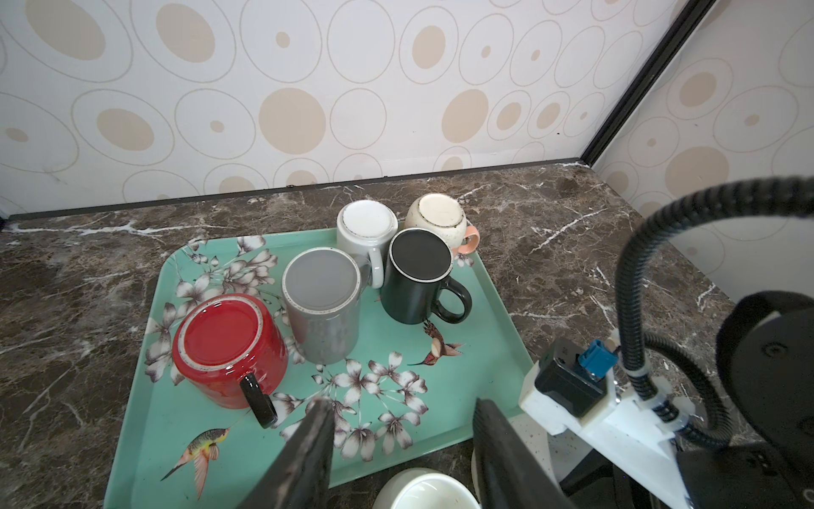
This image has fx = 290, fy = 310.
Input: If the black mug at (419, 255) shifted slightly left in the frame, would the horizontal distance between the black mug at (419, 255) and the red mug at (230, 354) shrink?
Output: yes
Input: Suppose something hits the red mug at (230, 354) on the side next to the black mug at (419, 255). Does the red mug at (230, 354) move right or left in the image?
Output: left
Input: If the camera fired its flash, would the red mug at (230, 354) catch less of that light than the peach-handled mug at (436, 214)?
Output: no
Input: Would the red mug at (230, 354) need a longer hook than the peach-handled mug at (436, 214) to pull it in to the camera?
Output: no
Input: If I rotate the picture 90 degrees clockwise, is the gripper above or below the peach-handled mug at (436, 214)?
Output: above
